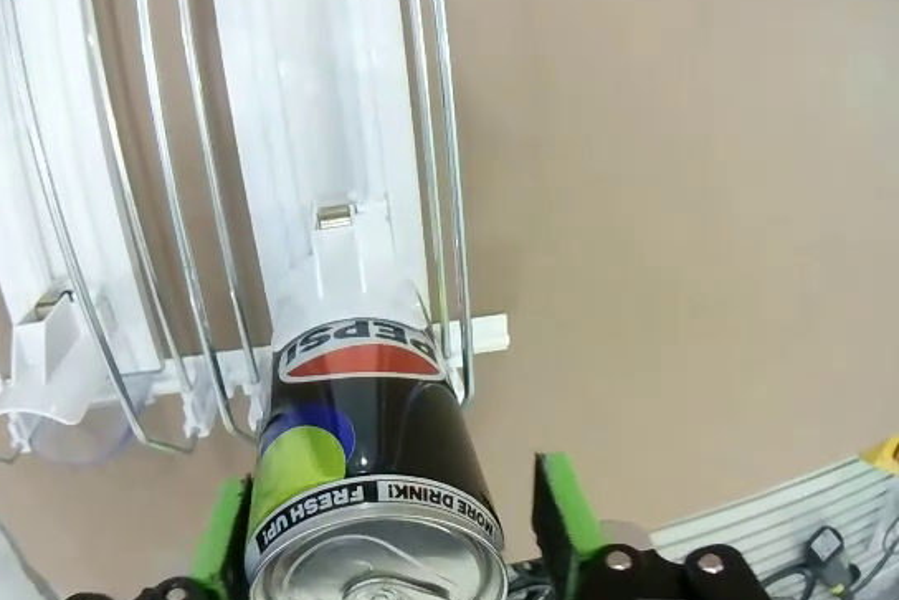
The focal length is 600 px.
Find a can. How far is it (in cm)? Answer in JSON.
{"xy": [375, 566], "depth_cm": 10.8}
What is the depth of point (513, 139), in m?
0.225
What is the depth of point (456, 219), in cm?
23.5
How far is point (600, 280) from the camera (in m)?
0.253
